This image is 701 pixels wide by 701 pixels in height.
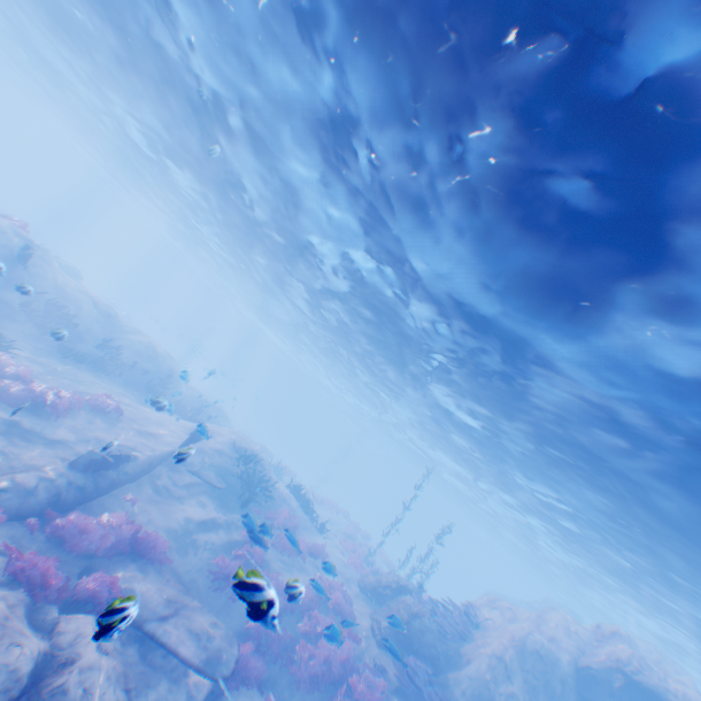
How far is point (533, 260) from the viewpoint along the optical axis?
358 inches

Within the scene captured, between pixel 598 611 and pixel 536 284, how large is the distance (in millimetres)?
48357

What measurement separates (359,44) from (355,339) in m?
19.4

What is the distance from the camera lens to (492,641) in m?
15.6

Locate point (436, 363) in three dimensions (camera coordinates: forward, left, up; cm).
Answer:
(1895, -438, -66)

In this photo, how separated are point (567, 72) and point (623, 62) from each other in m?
0.77

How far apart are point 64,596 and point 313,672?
8.16 m

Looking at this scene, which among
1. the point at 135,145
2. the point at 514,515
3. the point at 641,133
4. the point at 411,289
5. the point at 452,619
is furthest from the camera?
the point at 514,515

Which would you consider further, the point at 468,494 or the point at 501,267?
the point at 468,494

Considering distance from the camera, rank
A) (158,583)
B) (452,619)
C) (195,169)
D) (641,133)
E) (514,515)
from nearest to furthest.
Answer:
(641,133) → (158,583) → (452,619) → (195,169) → (514,515)

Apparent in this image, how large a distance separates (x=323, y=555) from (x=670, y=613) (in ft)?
72.0

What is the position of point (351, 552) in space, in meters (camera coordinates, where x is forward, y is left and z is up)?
(23.79, -0.02, -12.92)

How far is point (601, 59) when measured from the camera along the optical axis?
532cm

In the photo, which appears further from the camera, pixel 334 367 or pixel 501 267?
pixel 334 367

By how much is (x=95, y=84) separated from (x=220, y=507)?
28.3 m

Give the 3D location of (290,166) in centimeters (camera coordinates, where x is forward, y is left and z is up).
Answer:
(1405, 234, 713)

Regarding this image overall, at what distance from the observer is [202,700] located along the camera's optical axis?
9567mm

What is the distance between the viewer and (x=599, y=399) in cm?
1154

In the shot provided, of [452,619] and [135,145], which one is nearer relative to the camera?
[452,619]

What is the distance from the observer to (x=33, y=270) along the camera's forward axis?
17.9 m

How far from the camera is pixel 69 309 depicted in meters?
19.7

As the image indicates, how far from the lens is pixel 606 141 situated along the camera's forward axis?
6.08 meters

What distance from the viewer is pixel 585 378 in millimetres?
11233
